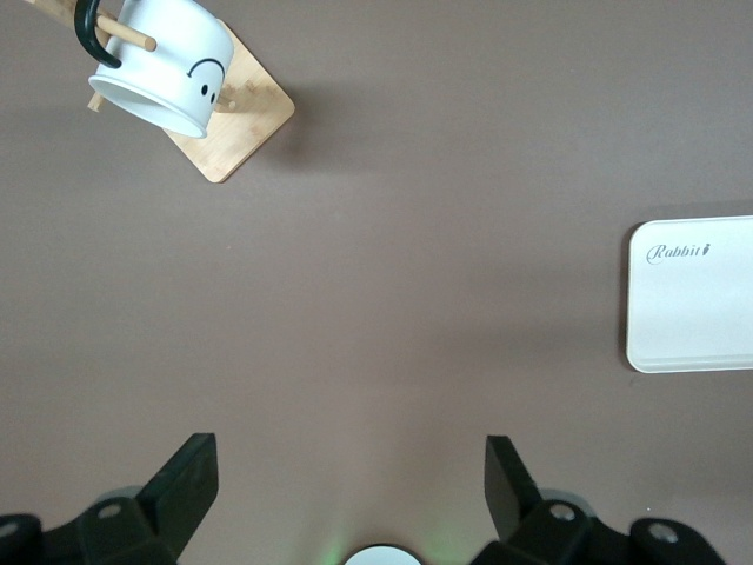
gripper move toward the cup @ (168, 85) (cm; use signs: + is right and down and forward):
[-15, -20, +20]
